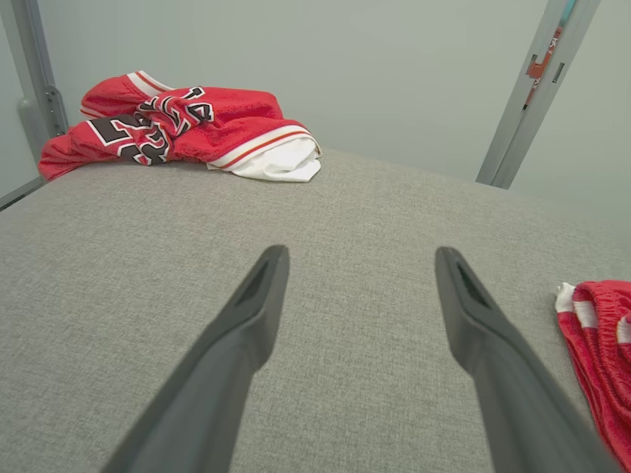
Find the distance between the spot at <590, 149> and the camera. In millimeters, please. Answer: 666mm, roughly.
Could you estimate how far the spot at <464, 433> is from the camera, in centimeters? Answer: About 19.6cm.
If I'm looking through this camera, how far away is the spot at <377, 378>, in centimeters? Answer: Somewhere near 21.6cm.
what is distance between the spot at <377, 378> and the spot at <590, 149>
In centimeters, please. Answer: Somewhere around 71.8cm.
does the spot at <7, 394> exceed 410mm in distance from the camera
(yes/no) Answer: no
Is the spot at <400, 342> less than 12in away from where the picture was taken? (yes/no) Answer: yes
